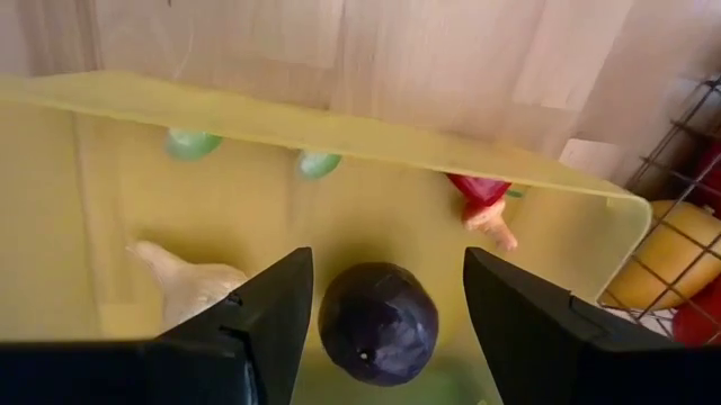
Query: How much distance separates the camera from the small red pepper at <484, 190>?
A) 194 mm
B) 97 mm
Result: A
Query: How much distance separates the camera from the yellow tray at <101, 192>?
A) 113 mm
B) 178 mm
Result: B
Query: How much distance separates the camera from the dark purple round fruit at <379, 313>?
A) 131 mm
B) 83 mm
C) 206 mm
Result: C
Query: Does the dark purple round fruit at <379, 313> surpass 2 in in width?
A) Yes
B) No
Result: A
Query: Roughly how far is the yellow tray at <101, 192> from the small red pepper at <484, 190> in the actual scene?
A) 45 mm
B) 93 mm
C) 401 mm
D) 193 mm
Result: D
